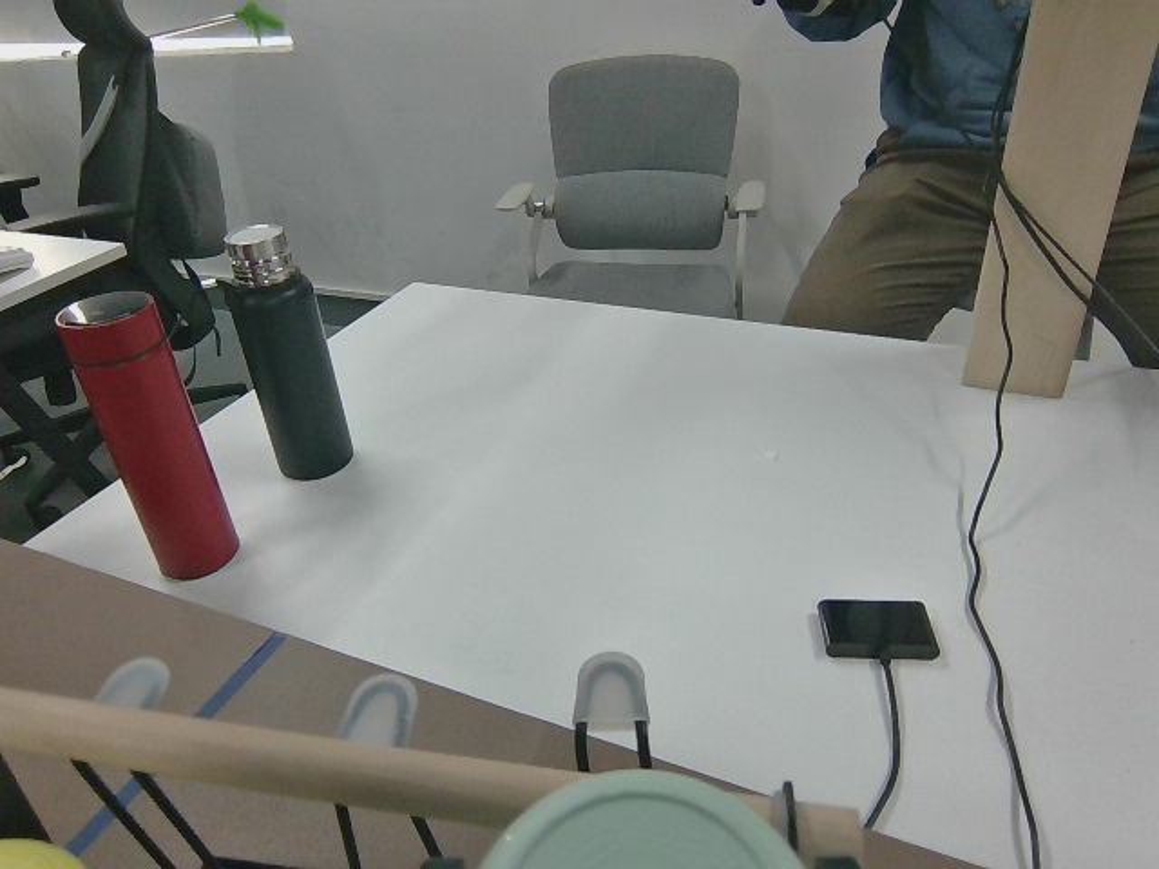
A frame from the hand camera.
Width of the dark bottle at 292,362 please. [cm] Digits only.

6.7

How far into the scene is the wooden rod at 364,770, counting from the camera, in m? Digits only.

0.204

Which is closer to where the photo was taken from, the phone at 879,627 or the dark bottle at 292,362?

phone

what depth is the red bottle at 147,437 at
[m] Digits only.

0.614

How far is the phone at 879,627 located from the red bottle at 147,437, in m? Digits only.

0.539

